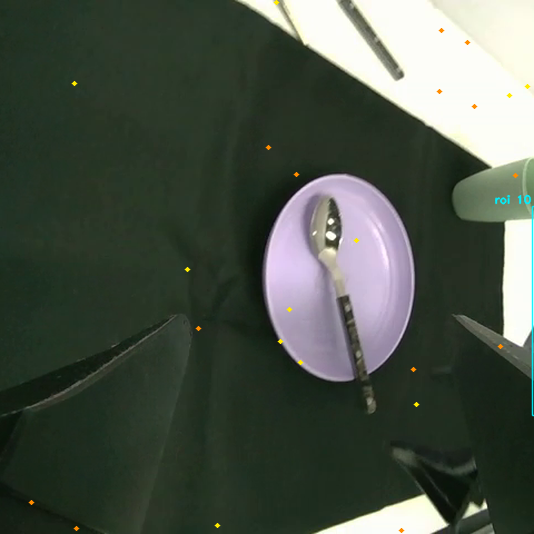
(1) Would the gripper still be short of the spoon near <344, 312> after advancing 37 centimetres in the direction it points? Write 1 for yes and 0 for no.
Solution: 0
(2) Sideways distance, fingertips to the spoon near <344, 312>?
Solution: 2.3 centimetres to the right
